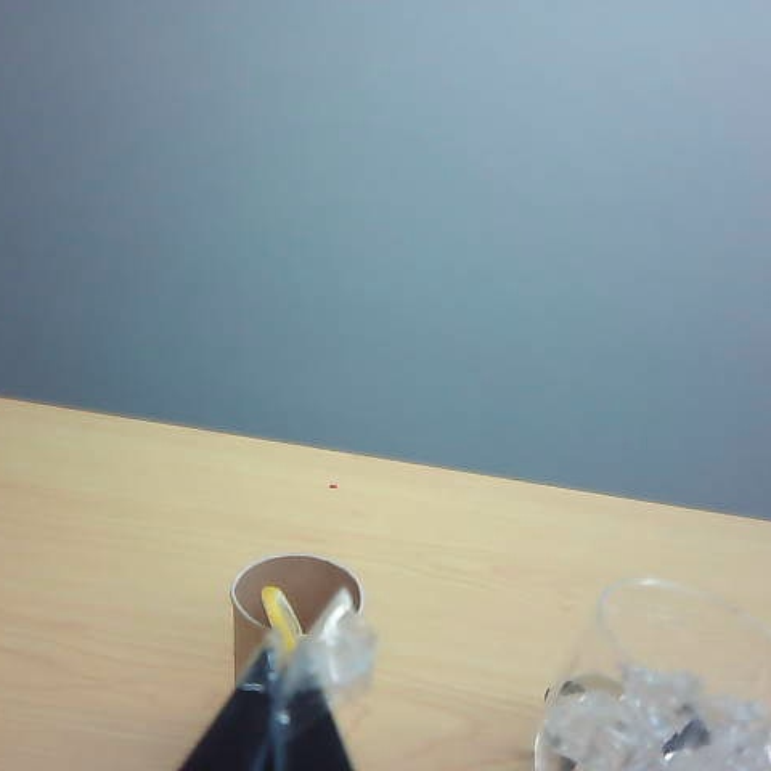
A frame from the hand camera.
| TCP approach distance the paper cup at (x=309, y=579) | 26.6 cm |
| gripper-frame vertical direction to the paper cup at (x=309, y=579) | down |
